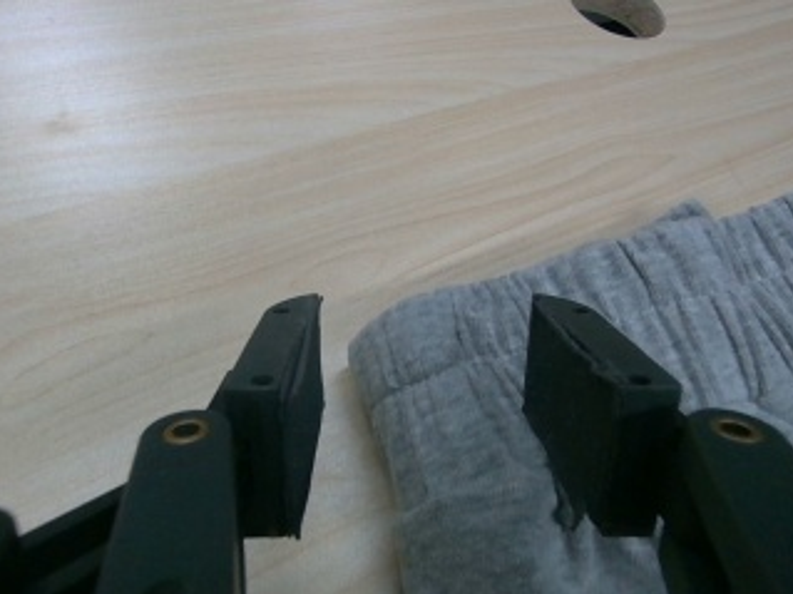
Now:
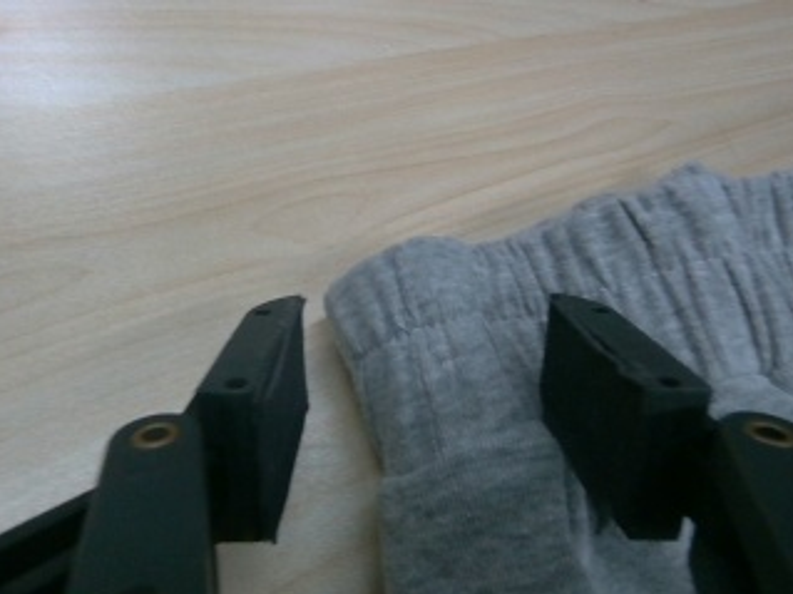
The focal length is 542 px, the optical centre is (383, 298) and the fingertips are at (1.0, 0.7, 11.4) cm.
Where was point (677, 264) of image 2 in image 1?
[671, 301]
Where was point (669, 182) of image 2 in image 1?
[660, 226]
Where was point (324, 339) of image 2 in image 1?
[346, 386]
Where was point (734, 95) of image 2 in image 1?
[740, 123]
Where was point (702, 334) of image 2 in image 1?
[698, 364]
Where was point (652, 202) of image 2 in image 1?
[646, 244]
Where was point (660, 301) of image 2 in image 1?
[659, 335]
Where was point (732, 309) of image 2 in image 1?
[721, 342]
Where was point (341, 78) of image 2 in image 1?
[362, 142]
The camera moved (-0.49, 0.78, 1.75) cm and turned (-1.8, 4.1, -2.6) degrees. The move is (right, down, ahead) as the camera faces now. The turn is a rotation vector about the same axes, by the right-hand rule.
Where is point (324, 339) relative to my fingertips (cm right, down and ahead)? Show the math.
Same point in image 1: (346, 386)
Lens distortion: small
Corrected for the turn = (346, 386) rotated by (1.8, -4.1, 2.6) degrees = (303, 367)
Shift in y = 367 - 339 = 28 px
Pixels from centre = 367 - 298 = 69 px
Depth = (focal length * move down - pixels from centre * move ahead) / shift = (542 * 0.78 - 69 * 1.75) / 28 = (422.76 - 120.75) / 28 = 302.01 / 28 = 10.8 cm
Right of the camera = (x - centre x) * depth / focal length = (324 - 383) * 10.8 / 542 = -1.2 cm
Down from the camera = (y - centre y) * depth / focal length = (339 - 298) * 10.8 / 542 = 0.8 cm
Offset = (right, down, depth) - fingertips = (-1.2, 0.8, 10.8) - (1.0, 0.7, 11.4) = (-2.2, 0.1, -0.6) cm
Between the fingers? maybe
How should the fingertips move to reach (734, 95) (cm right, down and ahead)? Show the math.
Same point in image 1: (740, 123)
Lens distortion: small
Corrected for the turn = (740, 123) rotated by (1.8, -4.1, 2.6) degrees = (698, 127)
Shift in x = 698 - 734 = -36 px
Pixels from centre = 698 - 383 = 315 px
Depth = (focal length * move right - pixels from centre * move ahead) / shift = (542 * (-0.49) - 315 * 1.75) / (-36) = (-265.58 - 551.25) / (-36) = -816.83 / (-36) = 22.7 cm
Right of the camera: about 14.9 cm
Down from the camera: about -8.6 cm
Offset = (right, down, depth) - fingertips = (14.9, -8.6, 22.7) - (1.0, 0.7, 11.4) = (13.9, -9.3, 11.3) cm
Between the fingers? no
